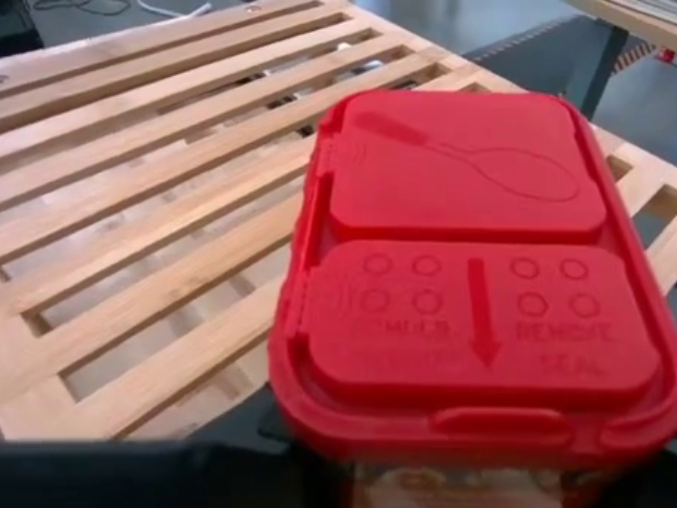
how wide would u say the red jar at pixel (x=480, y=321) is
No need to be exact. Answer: around 5 cm
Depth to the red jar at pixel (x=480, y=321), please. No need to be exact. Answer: around 6 cm
